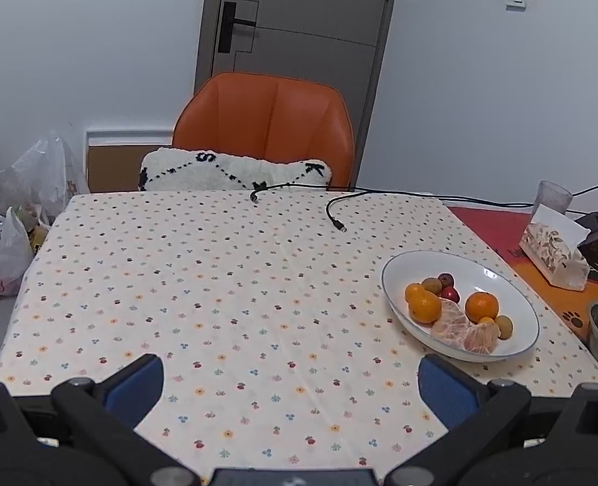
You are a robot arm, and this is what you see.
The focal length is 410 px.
Estimate the distance from the camera to the spot at pixel x=92, y=44. Answer in centimeters. A rough figure will do. Leave out the unit.
145
Estimate the distance from the camera to the spot at pixel x=523, y=54. Answer in centimeters. A rough figure will do. Leave out the unit.
107
Estimate the distance from the camera to the spot at pixel x=533, y=17. Answer in centimeters. A rough figure will do. Leave out the unit.
100
